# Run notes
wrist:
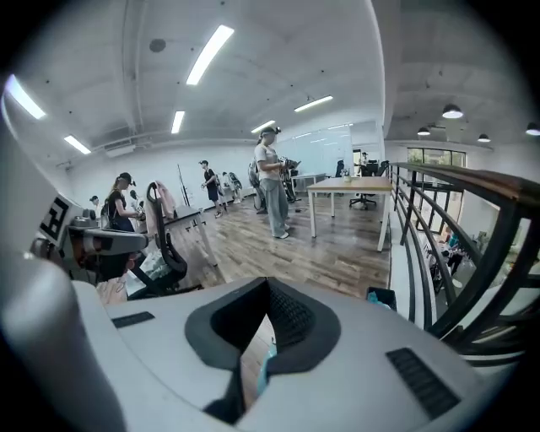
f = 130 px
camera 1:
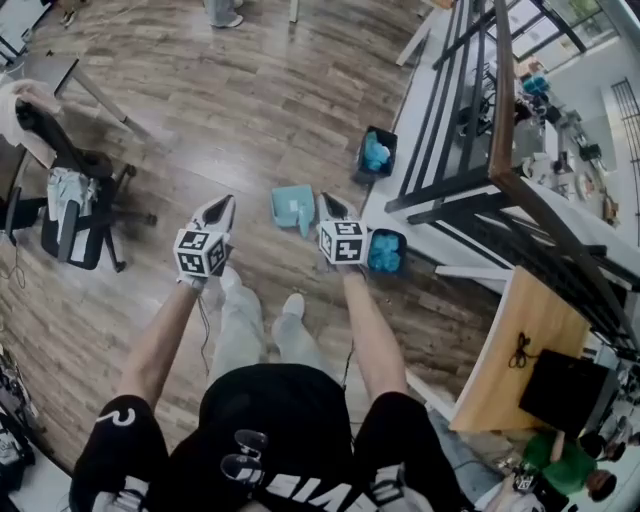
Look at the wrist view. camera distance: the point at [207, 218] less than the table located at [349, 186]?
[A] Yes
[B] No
B
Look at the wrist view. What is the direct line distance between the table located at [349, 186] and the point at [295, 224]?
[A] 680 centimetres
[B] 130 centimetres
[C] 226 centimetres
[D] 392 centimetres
B
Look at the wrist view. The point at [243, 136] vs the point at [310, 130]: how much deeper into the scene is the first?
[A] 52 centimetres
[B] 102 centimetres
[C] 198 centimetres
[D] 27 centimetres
B
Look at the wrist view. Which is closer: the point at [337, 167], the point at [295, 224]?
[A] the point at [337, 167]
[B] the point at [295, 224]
B
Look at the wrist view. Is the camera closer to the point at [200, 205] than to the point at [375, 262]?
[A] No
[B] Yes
A
